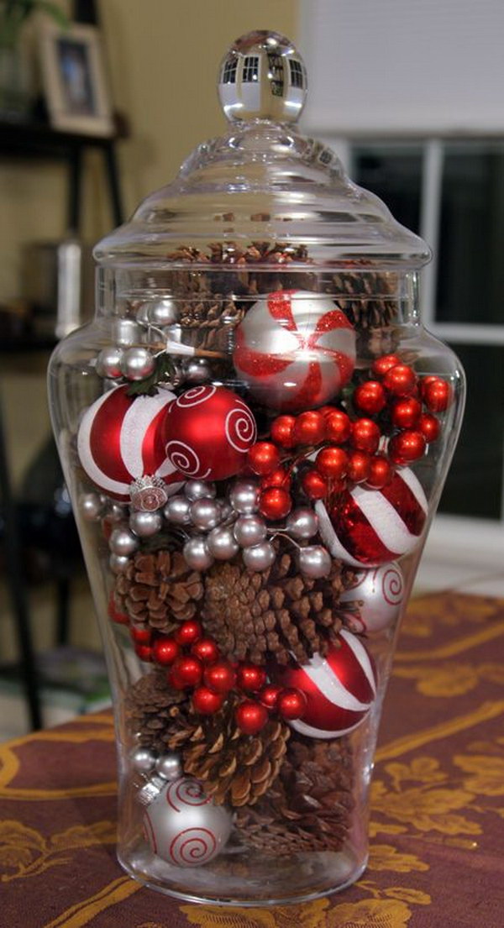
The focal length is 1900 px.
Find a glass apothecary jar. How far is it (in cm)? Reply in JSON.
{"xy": [250, 493], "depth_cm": 90.9}
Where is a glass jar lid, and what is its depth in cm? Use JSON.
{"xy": [262, 184], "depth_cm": 96.8}
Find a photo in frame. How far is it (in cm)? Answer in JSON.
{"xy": [76, 80], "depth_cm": 272.4}
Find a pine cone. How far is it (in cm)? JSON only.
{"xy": [271, 610], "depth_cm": 91.9}
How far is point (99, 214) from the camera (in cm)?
292.1
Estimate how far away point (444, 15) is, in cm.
240.6
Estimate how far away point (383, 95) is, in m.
2.490
